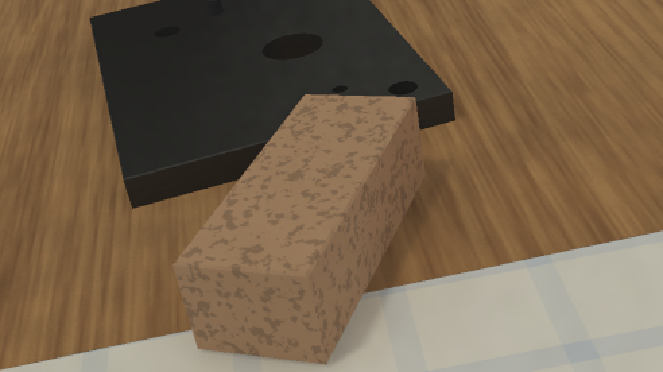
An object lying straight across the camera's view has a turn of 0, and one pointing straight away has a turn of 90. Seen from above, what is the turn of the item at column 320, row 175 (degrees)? 70
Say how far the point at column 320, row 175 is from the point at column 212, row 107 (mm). 110
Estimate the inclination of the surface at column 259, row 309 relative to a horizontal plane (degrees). 90
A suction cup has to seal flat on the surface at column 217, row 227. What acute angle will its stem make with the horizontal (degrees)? 90
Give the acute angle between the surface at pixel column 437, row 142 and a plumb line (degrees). 90
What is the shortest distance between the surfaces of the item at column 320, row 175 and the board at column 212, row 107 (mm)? 10
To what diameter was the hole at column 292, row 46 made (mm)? 26
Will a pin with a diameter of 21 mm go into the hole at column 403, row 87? No
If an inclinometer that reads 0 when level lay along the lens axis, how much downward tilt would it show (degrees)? 31
